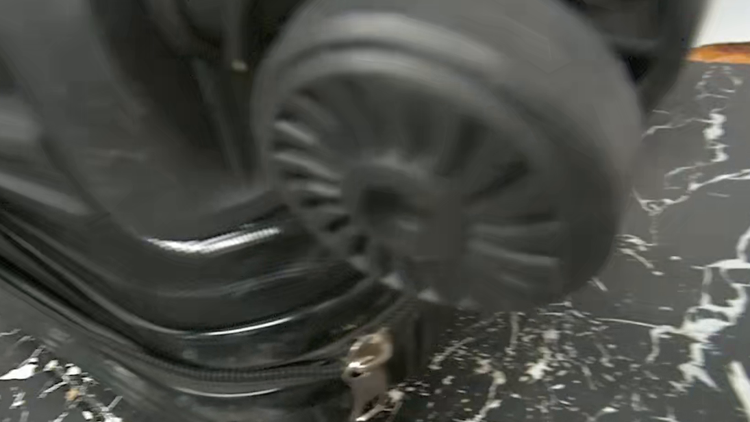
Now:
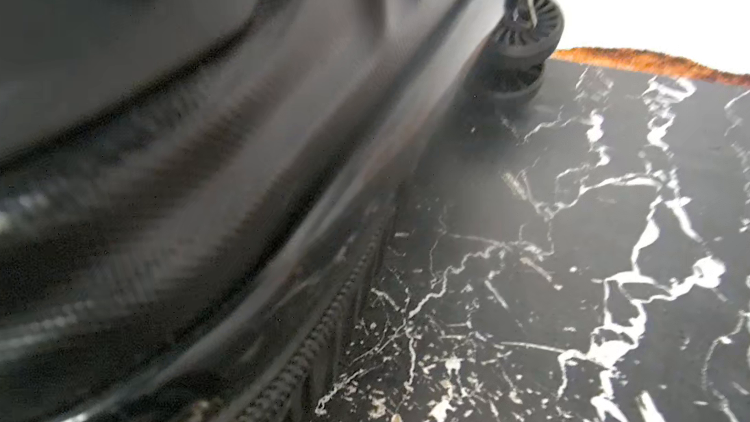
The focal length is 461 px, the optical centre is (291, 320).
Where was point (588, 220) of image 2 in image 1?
[695, 213]
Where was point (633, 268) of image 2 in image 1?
[738, 256]
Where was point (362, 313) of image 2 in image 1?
[469, 293]
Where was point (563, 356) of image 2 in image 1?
[656, 330]
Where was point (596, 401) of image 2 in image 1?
[684, 367]
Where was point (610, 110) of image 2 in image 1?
[734, 107]
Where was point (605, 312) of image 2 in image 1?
[703, 294]
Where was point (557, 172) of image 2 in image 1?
[667, 171]
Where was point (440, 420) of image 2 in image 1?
[536, 377]
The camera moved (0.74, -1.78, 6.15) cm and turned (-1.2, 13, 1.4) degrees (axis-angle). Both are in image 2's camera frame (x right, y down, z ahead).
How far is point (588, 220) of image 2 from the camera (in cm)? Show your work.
Same point in image 1: (695, 213)
Lens distortion: small
Without the rotation = (695, 213) rotated by (1.2, -13, -1.4) degrees = (538, 212)
Shift in x = 538 - 588 = -50 px
Pixels from centre = 538 - 291 = 247 px
Depth = (focal length * move right - pixels from centre * move ahead) / shift = (461 * 0.74 - 247 * 6.15) / (-50) = (341.14 - 1519.05) / (-50) = -1177.91 / (-50) = 23.6 cm
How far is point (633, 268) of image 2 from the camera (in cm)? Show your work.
Same point in image 1: (738, 256)
Lens distortion: small
Without the rotation = (738, 256) rotated by (1.2, -13, -1.4) degrees = (569, 249)
Shift in x = 569 - 633 = -64 px
Pixels from centre = 569 - 291 = 278 px
Depth = (focal length * move right - pixels from centre * move ahead) / shift = (461 * 0.74 - 278 * 6.15) / (-64) = (341.14 - 1709.7) / (-64) = -1368.56 / (-64) = 21.4 cm
